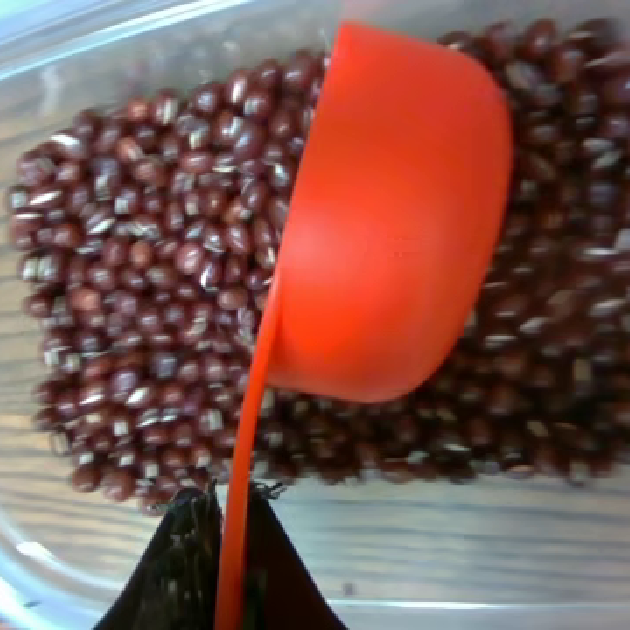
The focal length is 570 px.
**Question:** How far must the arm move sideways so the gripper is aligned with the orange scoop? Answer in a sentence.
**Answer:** Laterally, the orange scoop lies away from the gripper tips by 2.6cm right.

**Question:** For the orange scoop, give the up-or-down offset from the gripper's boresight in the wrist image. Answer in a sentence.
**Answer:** To line the gripper up with the orange scoop in its own frame, it must move 5.2cm up.

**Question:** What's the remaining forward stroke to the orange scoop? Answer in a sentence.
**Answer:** The approach depth from the fingertips to the orange scoop is about 1.7cm.

